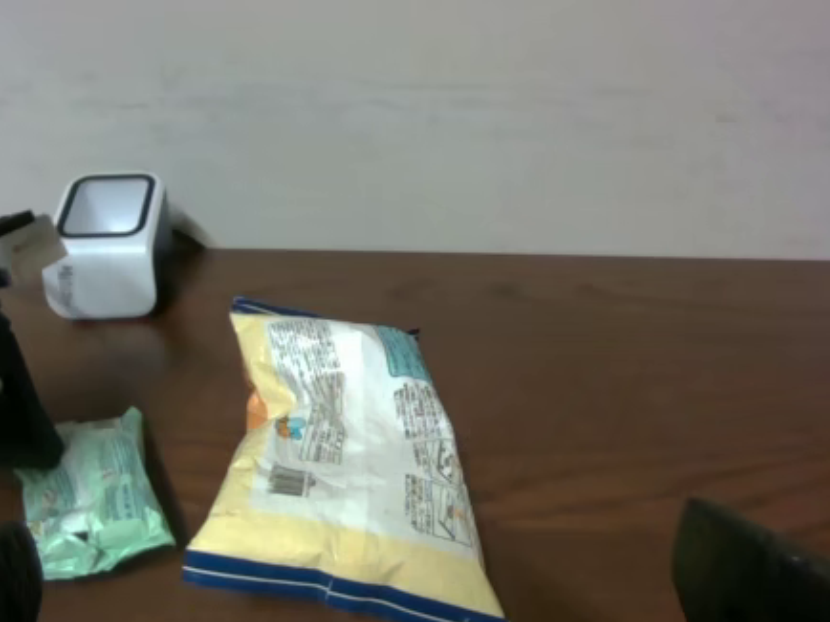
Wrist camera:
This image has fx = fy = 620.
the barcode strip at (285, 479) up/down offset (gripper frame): 9.3 cm down.
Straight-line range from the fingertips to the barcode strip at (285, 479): 17.5 cm.
